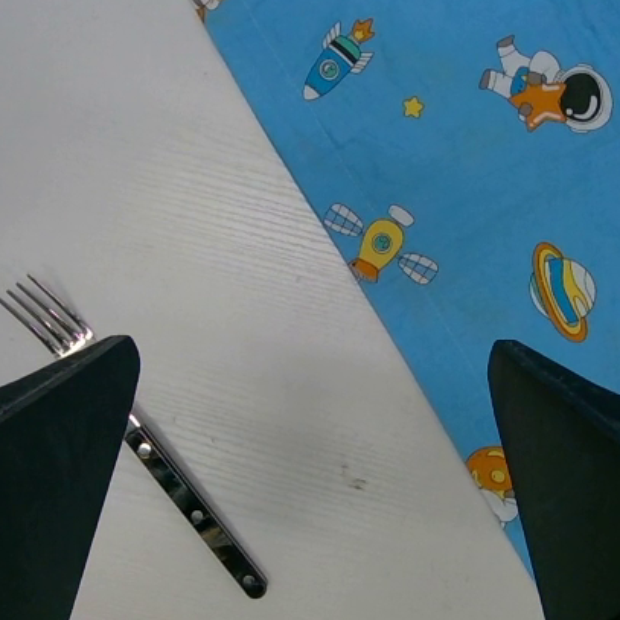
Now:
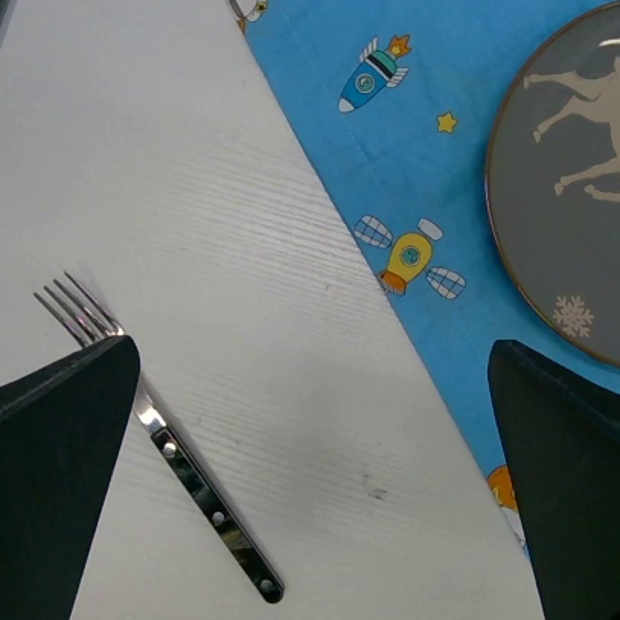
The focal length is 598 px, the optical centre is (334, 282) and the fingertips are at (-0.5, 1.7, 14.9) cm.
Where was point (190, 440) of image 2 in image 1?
[165, 439]
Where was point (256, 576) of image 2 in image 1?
[238, 572]
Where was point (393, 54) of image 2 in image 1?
[357, 39]
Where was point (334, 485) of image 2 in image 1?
[313, 477]
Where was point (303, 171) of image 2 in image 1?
[269, 162]
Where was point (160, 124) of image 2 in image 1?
[121, 119]
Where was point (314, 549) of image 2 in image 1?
[295, 542]
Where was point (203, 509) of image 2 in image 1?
[181, 508]
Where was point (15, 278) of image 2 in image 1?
out of view
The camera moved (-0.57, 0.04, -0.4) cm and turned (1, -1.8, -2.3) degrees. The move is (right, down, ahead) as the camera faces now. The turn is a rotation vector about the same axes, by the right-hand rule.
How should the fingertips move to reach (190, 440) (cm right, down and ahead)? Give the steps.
In image 1: (165, 439)
Lens distortion: small
Corrected for the turn = (165, 439) rotated by (-1, 1.8, 2.3) degrees = (178, 442)
Shift in x = 178 - 190 = -12 px
Pixels from centre = 178 - 334 = -156 px
Depth = (focal length · move right - pixels from centre · move ahead) / shift = (598 · (-0.57) - (-156) · (-0.4)) / (-12) = (-340.86 - 62.4) / (-12) = -403.26 / (-12) = 33.6 cm
Right of the camera = (x - centre x) · depth / focal length = (190 - 334) · 33.6 / 598 = -8.1 cm
Down from the camera = (y - centre y) · depth / focal length = (440 - 282) · 33.6 / 598 = 8.9 cm
From the fingertips = (right, down, depth) - fingertips = (-8.1, 8.9, 33.6) - (-0.5, 1.7, 14.9) = (-7.6, 7.2, 18.7) cm
Would closing now pinch that exact spot? no
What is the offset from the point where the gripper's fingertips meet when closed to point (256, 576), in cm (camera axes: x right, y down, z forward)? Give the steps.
In image 1: (238, 572)
Lens distortion: small, but the parallax is too slight for a reliable depth
Depth by eye ≈ 32.3 cm
Right of the camera = (x - centre x) · depth / focal length = (256 - 334) · 32.3 / 598 = -4.2 cm
Down from the camera = (y - centre y) · depth / focal length = (576 - 282) · 32.3 / 598 = 15.9 cm
From the fingertips = (right, down, depth) - fingertips = (-4.2, 15.9, 32.3) - (-0.5, 1.7, 14.9) = (-3.7, 14.2, 17.4) cm
Would closing now pinch that exact spot? no
